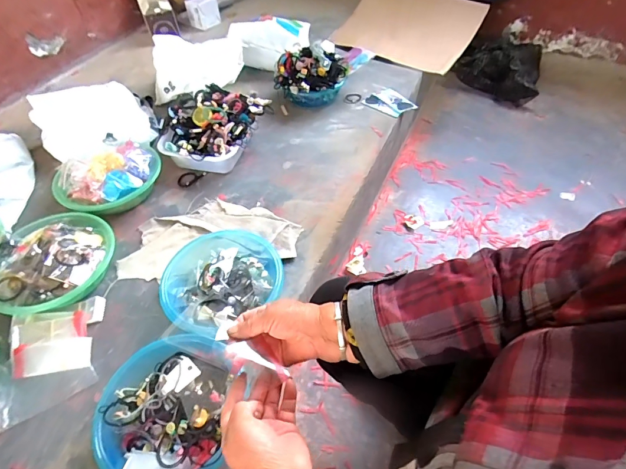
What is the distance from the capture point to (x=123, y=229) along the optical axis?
3.026ft

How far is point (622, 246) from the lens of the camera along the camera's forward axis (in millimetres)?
229

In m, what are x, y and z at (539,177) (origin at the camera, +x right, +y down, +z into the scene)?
(0.762, -0.192, 1.206)

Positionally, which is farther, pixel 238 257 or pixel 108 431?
pixel 238 257

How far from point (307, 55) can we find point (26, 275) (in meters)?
0.87

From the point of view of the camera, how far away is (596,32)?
1567 millimetres

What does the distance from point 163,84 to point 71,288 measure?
2.464 feet

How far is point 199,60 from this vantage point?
122.9cm

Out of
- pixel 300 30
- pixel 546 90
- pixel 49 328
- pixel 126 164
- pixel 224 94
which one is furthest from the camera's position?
pixel 546 90

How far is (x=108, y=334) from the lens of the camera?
0.73m

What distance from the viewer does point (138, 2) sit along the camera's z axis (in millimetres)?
1601

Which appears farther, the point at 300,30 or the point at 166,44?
the point at 300,30

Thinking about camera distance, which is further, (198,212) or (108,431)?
(198,212)

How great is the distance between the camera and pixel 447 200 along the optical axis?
45.97 inches

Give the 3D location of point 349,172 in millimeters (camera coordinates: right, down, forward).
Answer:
(100, -167, 994)

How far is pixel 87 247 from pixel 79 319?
0.477 ft

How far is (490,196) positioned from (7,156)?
4.583 ft

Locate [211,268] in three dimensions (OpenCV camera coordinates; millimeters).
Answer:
(-197, 66, 732)

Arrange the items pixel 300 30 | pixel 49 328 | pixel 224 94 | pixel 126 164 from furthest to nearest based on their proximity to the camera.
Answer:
pixel 300 30
pixel 224 94
pixel 126 164
pixel 49 328

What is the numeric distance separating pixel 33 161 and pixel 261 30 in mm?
797

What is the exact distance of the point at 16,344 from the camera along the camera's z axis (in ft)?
2.28

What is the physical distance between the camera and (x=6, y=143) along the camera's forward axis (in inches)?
41.45

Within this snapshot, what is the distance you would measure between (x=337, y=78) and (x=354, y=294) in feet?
2.96
